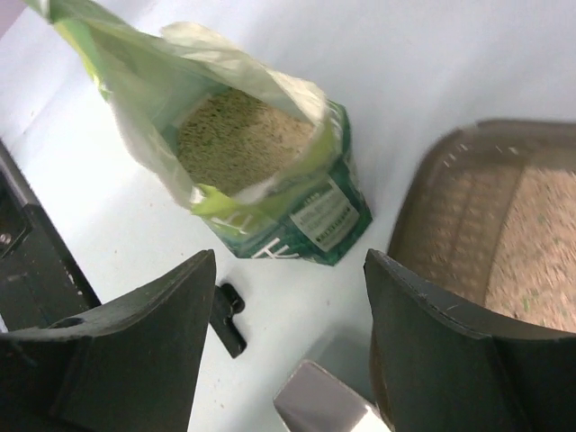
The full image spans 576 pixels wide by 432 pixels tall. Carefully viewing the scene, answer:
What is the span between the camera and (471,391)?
63mm

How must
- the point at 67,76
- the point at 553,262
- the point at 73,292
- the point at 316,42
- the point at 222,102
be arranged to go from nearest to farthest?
the point at 222,102, the point at 553,262, the point at 316,42, the point at 73,292, the point at 67,76

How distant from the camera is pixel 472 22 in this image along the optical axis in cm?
35.5

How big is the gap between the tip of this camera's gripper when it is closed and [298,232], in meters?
0.09

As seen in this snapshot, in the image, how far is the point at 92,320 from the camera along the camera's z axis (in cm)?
7.7

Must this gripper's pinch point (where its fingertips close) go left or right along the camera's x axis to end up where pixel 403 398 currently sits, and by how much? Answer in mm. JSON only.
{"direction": "right", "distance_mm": 33}

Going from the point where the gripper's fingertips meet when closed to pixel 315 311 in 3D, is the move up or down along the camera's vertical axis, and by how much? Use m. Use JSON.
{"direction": "down", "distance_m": 0.076}

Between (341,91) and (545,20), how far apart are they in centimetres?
20.2

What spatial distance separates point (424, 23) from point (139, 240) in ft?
1.34

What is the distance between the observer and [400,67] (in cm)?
37.1

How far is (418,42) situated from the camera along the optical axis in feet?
1.21

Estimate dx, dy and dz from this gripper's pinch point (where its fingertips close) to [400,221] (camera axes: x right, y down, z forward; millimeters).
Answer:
(87, -14, 127)

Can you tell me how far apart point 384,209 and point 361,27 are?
0.21 m

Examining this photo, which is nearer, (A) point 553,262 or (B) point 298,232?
(B) point 298,232

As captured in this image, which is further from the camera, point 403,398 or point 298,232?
point 298,232

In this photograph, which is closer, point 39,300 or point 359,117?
point 359,117

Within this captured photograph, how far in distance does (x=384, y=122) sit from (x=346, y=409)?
0.28m

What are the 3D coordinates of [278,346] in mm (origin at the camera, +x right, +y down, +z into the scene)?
(-14, 129, 353)

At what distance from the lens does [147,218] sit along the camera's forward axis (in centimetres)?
43.7

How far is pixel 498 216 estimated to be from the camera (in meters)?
0.25

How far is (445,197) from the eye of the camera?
0.26 metres

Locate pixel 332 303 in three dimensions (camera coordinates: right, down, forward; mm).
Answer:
(40, 84, 345)

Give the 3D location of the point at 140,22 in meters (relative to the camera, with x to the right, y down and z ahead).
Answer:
(-0.223, -0.289, 0.513)

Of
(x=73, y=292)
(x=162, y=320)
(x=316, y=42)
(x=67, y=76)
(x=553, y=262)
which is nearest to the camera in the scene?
(x=162, y=320)

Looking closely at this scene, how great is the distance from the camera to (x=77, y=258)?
0.46m

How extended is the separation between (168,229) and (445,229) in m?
0.31

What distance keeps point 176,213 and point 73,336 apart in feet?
1.24
